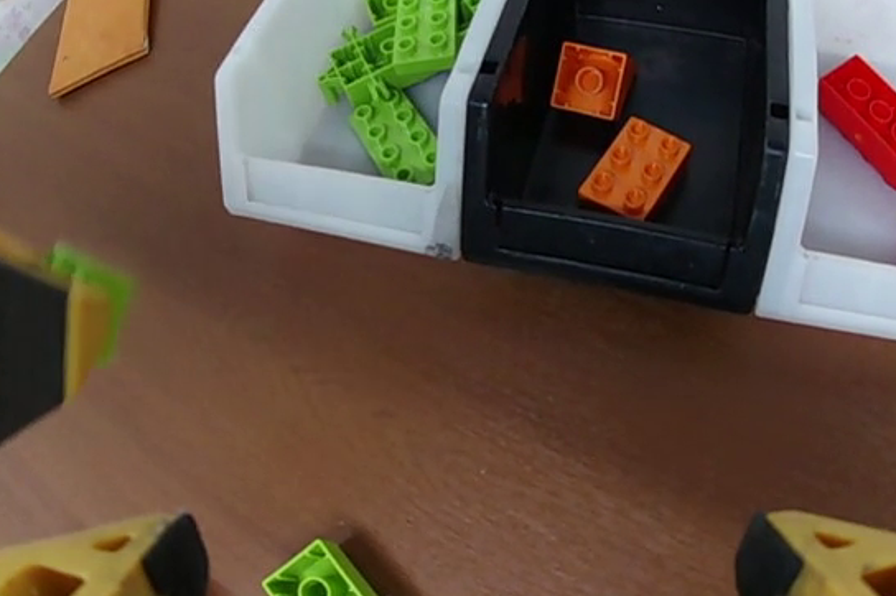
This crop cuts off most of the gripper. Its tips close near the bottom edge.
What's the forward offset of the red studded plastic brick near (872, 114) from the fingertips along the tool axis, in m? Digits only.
0.220

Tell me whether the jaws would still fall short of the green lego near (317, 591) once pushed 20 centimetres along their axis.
No

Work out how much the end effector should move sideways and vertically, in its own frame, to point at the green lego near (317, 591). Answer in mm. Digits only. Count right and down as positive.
(-68, 148)

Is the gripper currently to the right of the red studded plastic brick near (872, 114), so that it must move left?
No

